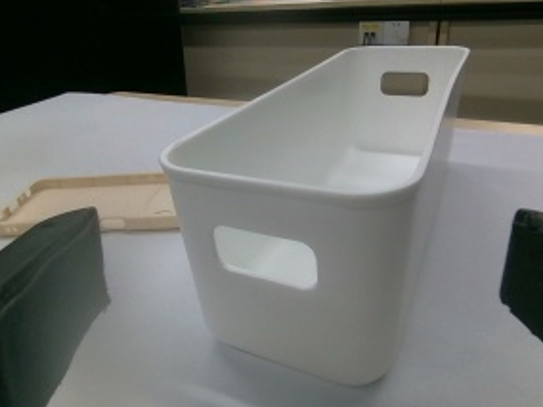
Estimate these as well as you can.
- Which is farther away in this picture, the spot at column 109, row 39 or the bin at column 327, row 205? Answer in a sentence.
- In this photo, of the spot at column 109, row 39 and the bin at column 327, row 205, the more distant one is the spot at column 109, row 39.
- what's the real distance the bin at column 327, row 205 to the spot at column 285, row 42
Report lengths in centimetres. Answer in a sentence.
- Taking depth into account, the bin at column 327, row 205 and the spot at column 285, row 42 are 159.5 cm apart.
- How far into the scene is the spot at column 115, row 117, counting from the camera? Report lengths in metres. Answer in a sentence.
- In camera coordinates, the spot at column 115, row 117 has a depth of 0.558 m.
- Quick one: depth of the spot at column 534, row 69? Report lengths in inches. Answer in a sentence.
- The spot at column 534, row 69 is at a depth of 51.7 in.
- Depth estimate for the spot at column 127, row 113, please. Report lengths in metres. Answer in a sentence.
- From the lens, the spot at column 127, row 113 is about 0.572 m away.
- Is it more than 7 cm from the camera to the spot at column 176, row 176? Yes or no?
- Yes.
